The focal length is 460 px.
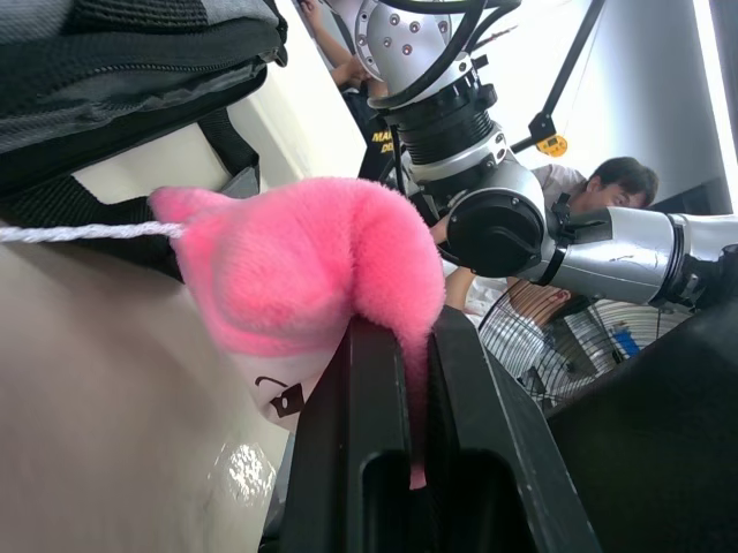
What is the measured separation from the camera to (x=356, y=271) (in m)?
0.075

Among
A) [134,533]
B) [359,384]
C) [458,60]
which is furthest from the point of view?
[458,60]

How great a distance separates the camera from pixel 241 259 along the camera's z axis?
7.6 centimetres

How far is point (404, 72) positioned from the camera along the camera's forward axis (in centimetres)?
26.0

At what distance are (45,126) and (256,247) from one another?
0.274 feet

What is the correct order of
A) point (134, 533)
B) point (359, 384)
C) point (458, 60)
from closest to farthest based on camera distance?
point (359, 384), point (134, 533), point (458, 60)

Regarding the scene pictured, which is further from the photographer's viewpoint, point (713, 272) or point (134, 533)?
point (713, 272)

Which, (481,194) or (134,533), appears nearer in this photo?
(134,533)

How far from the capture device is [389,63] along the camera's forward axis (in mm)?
261

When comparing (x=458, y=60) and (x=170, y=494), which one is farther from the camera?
(x=458, y=60)

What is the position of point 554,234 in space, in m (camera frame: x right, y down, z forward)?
(0.121, -0.028, 0.301)

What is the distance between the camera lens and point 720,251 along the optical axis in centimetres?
29.3

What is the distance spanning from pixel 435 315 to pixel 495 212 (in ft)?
0.690

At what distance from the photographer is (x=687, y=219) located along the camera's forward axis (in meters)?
0.307

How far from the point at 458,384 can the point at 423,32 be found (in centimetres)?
24.0

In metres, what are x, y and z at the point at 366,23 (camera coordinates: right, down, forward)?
(-0.003, -0.142, 0.254)

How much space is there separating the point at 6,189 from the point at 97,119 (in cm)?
3.2

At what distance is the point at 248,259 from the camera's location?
0.250 feet

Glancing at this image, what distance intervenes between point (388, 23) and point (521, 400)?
9.63 inches

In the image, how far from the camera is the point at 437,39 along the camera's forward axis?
0.252 metres

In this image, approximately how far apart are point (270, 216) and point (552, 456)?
2.23 inches

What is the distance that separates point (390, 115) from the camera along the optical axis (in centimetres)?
28.3

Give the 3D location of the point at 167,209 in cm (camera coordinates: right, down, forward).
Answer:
(-5.0, -1.6, 11.1)
